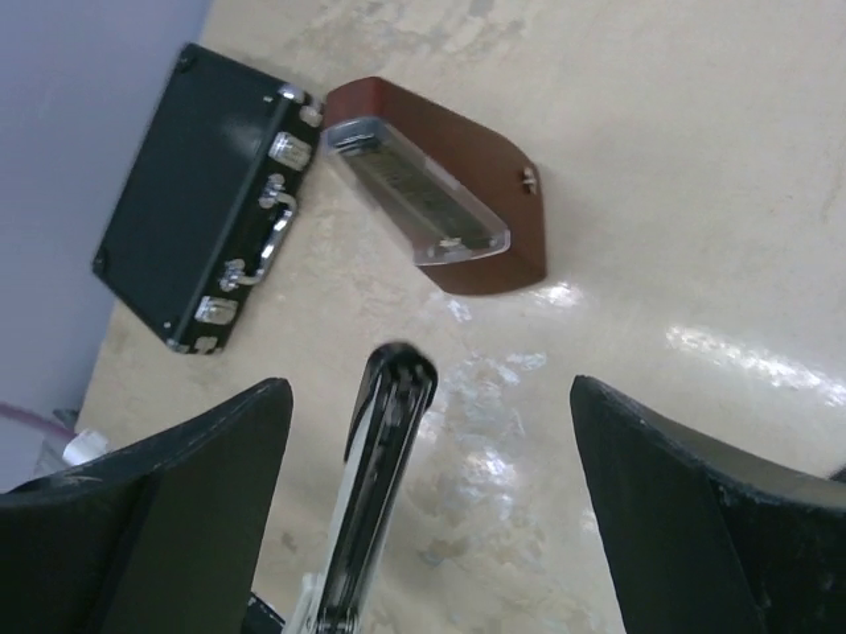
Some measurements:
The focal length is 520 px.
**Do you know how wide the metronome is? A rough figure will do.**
99 mm.

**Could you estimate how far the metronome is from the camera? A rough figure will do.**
304 mm.

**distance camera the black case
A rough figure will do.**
530 mm.

